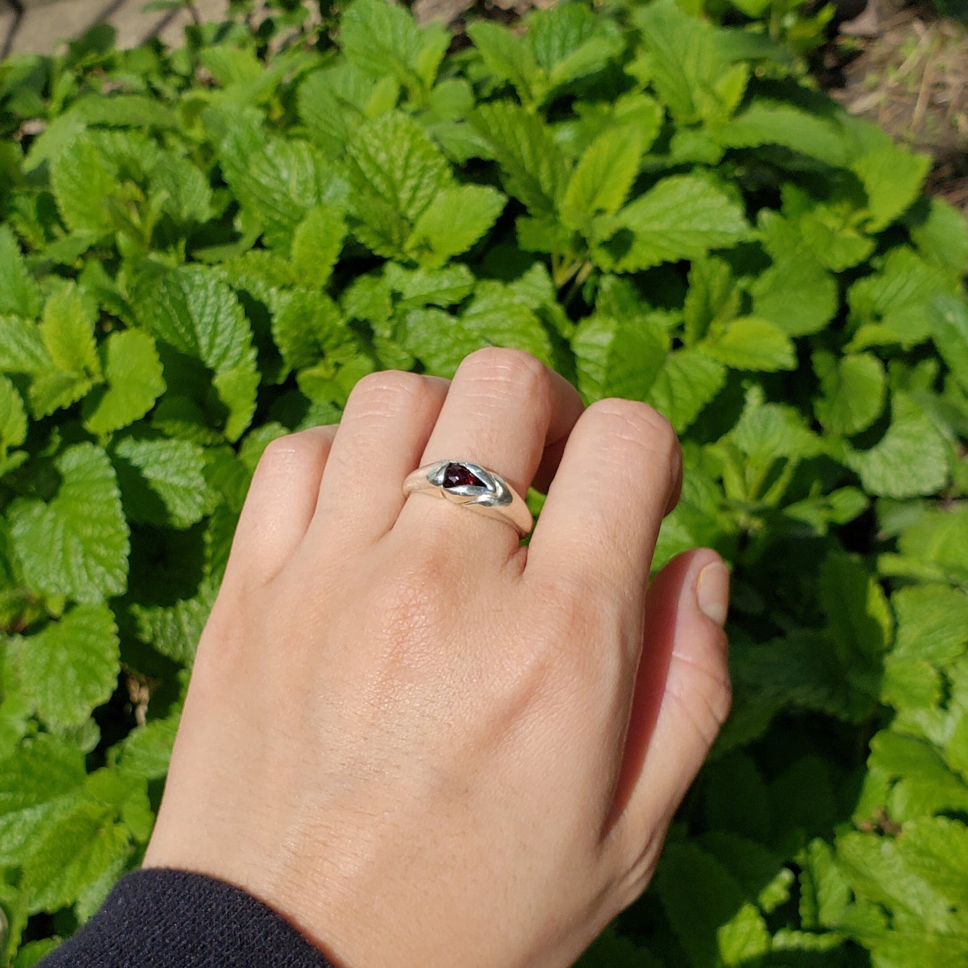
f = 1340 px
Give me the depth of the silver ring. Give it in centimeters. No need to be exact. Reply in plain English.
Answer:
Roughly 24 centimetres from the viewpoint.
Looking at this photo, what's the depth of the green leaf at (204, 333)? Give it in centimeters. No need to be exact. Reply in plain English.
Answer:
The depth is 31 centimetres.
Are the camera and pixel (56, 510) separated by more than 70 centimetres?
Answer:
No.
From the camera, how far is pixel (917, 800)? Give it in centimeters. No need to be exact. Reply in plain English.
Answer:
Around 31 centimetres.
